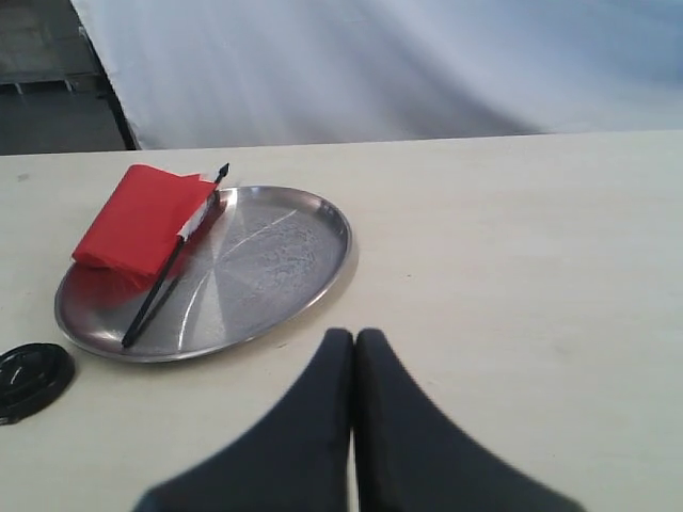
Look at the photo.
measured depth of the spot at <669, 122> (millimetres): 831
real distance the spot at <451, 176> to the spot at <577, 237> (millimetres): 171
distance camera to the spot at <577, 237> (millimetres): 468
camera-to-spot at <451, 176> distance (millimetres): 601
estimated depth of the spot at <31, 243> (millimetres): 589
the spot at <539, 282> range from camera (millimetres): 423
distance from camera to the spot at <193, 379> (millimetres): 380
the spot at <132, 476> camera range (millimetres): 318
